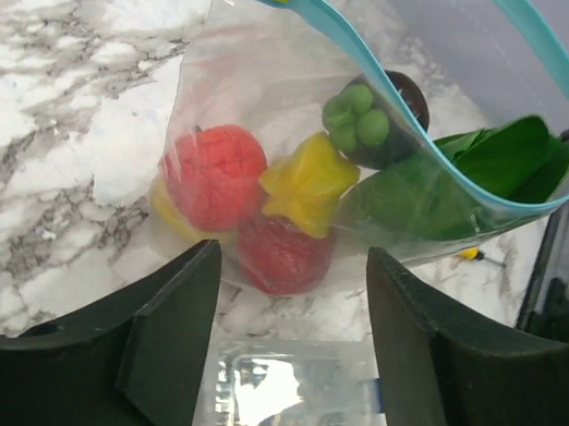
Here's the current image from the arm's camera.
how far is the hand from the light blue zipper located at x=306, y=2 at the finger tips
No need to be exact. 9 centimetres
